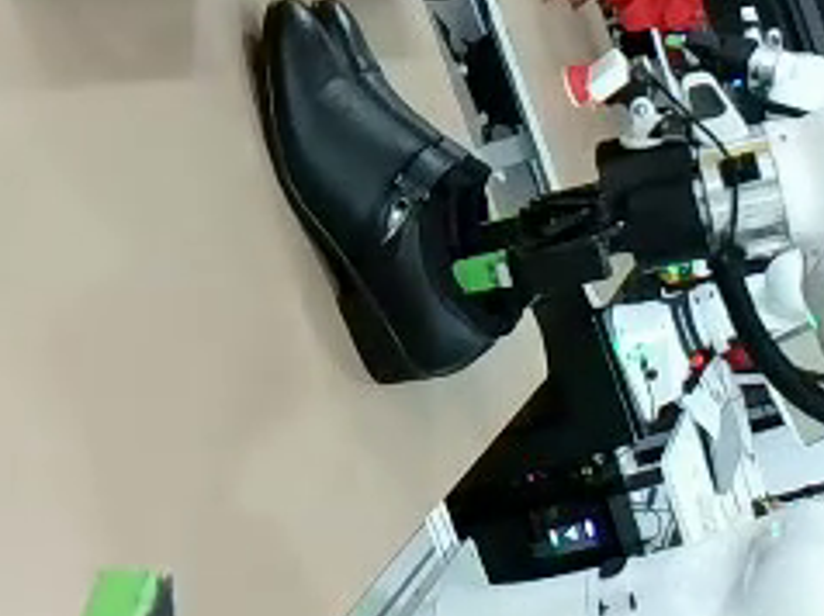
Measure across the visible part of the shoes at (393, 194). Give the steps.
Actual span ≈ 26.2 cm
Edge pixels: (302, 0), (471, 360)
Span in the image = √((471 - 302)² + (360 - 0)²) = 398 px
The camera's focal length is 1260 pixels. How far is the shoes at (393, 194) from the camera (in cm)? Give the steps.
Distance = focal length · actual span / span in the image = 1260 · 26.2 / 398 = 82.9 cm
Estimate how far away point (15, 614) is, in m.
0.434
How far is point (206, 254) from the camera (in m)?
0.665
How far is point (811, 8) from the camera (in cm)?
451.9
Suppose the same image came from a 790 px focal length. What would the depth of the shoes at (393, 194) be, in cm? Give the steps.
Distance = focal length · actual span / span in the image = 790 · 26.2 / 398 = 52.0 cm
